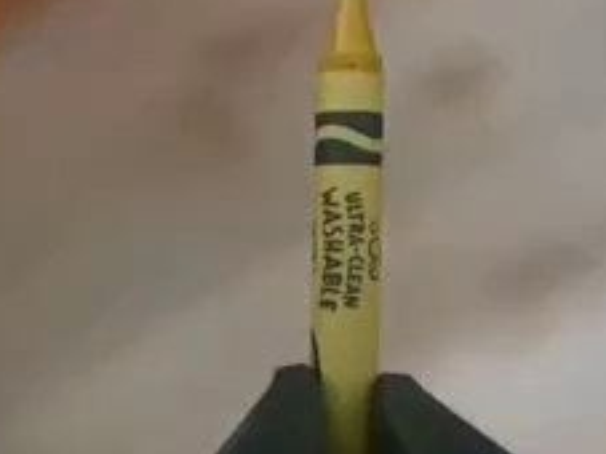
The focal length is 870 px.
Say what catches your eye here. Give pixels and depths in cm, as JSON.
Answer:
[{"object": "yellow crayon", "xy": [345, 225], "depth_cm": 10.2}]

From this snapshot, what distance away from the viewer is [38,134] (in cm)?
28.9

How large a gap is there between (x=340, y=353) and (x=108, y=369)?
0.20 m

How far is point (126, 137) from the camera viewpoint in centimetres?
28.7

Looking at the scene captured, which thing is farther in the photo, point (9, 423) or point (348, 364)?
point (9, 423)

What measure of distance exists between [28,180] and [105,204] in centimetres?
2.8

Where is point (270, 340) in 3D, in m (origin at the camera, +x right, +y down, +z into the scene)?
(-0.011, 0.038, 0.283)

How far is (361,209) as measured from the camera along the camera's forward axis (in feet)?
0.34

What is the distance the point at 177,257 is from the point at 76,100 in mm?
63

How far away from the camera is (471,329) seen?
27.8 cm

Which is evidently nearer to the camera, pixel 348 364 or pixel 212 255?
pixel 348 364

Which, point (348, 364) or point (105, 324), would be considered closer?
point (348, 364)

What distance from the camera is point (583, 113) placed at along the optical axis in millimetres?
276

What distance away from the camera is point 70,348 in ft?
0.95

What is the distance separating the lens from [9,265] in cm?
29.0

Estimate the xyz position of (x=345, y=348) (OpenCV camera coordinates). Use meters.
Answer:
(0.005, 0.014, 0.101)

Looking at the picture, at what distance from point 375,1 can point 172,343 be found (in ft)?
0.42

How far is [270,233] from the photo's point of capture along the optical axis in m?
0.28
